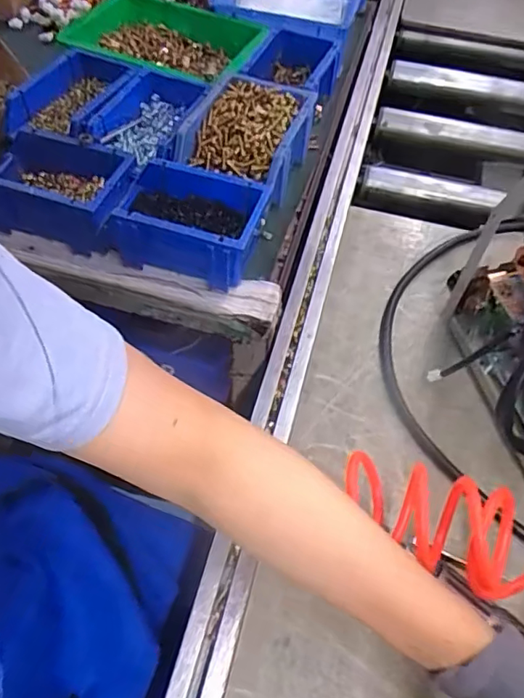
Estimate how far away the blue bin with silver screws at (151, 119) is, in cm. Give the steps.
Endpoints: (186, 81), (138, 166)
Physical size ≈ 12.0 cm
Size in pixels = √((186 - 138)² + (166 - 81)²) = 98 px
Focal length ≈ 540 px
Distance = focal length × physical size / size in pixels = 540 × 12.0 / 98 = 66.1 cm
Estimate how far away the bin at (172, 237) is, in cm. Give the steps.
Endpoints: (119, 204), (254, 243)
Physical size ≈ 15.0 cm
Size in pixels = √((254 - 119)² + (243 - 204)²) = 141 px
Distance = focal length × physical size / size in pixels = 540 × 15.0 / 141 = 57.4 cm
